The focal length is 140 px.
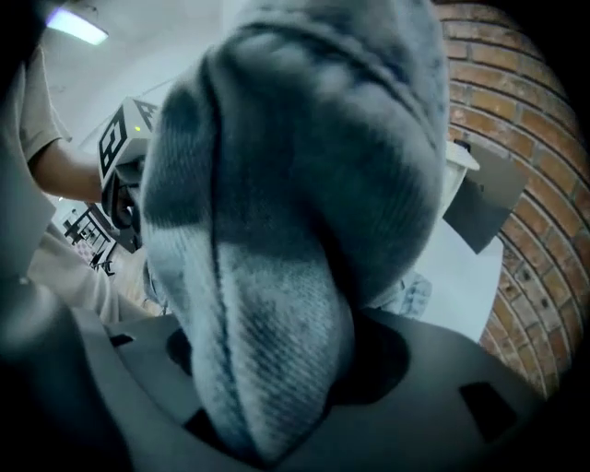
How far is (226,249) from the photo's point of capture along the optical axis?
60 millimetres
